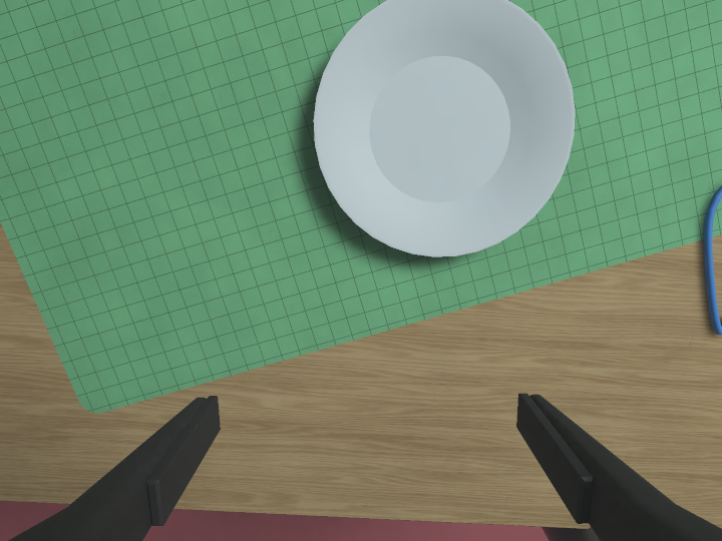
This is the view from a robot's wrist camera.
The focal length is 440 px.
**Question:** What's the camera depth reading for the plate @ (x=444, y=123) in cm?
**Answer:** 34.5 centimeters

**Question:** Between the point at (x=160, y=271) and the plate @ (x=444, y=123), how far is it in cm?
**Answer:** 26.2 centimeters

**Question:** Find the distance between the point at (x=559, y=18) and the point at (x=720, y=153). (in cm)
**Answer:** 17.2 centimeters

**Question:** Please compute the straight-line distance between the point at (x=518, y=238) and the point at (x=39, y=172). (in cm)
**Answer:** 39.5 centimeters

